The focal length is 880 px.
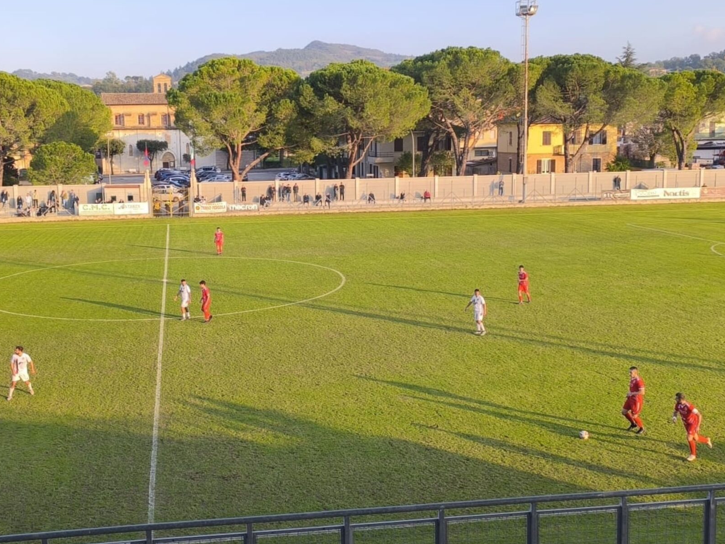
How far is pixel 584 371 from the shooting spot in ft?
67.9

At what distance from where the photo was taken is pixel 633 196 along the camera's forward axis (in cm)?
7094

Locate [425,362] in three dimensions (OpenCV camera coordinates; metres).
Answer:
(1.52, 2.22, 21.61)

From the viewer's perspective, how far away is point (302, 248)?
44137mm

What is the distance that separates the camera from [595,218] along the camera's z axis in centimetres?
5829

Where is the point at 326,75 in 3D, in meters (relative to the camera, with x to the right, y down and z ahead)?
(-3.14, -16.68, 75.40)

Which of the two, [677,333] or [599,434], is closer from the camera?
[599,434]

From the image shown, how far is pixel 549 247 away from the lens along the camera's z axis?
1689 inches

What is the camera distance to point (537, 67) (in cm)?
7986

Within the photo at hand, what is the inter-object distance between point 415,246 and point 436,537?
113 ft

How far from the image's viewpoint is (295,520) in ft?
31.7

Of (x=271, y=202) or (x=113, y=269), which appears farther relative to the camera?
(x=271, y=202)

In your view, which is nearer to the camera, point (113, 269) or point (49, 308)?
point (49, 308)

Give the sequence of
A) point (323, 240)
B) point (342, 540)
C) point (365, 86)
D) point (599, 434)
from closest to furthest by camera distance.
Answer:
1. point (342, 540)
2. point (599, 434)
3. point (323, 240)
4. point (365, 86)

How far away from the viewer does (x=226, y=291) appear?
104 feet

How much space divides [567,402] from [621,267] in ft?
62.8

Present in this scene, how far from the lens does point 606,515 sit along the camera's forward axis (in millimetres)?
12500

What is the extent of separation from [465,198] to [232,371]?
55351 millimetres

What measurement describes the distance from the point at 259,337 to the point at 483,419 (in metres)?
8.85

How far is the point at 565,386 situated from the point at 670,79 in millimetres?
69448

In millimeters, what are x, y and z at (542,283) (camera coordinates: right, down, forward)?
(6553, 437, 32658)

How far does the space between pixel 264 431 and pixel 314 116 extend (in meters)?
61.2

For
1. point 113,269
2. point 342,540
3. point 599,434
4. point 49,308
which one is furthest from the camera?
point 113,269
